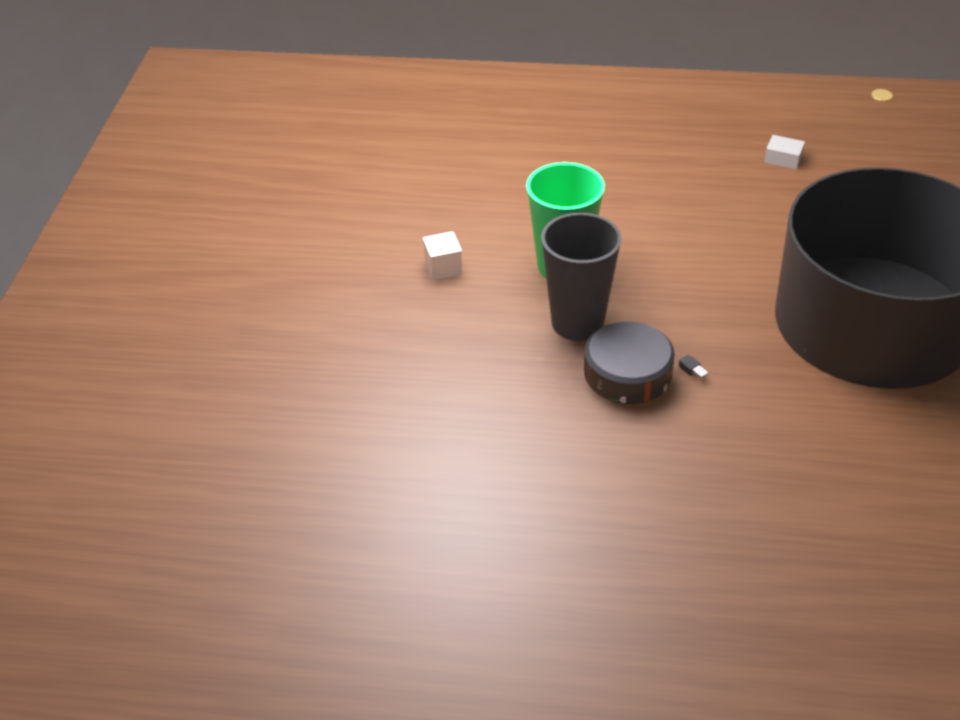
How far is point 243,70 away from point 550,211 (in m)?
0.589

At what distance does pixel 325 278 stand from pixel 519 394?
267 mm

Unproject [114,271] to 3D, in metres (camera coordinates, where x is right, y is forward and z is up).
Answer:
(-0.391, 1.346, 0.095)

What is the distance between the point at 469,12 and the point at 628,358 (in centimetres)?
258.8

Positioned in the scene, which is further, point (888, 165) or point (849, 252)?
point (888, 165)

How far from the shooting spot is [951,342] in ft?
3.816

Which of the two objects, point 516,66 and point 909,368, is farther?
point 516,66

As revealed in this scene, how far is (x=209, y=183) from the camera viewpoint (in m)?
1.457

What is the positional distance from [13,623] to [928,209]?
937 mm

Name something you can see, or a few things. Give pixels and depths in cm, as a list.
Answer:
- block (442,256): 130.5 cm

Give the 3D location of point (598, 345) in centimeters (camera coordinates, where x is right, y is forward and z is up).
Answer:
(11.2, 119.6, 1.4)

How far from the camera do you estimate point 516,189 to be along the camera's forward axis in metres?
1.435

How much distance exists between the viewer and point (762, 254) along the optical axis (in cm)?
134.1

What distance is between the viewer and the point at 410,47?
11.282 ft

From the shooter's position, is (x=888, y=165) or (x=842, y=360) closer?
(x=842, y=360)

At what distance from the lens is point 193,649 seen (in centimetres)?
100.5

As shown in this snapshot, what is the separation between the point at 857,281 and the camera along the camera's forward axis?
4.266ft

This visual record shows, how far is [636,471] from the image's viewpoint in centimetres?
112.8
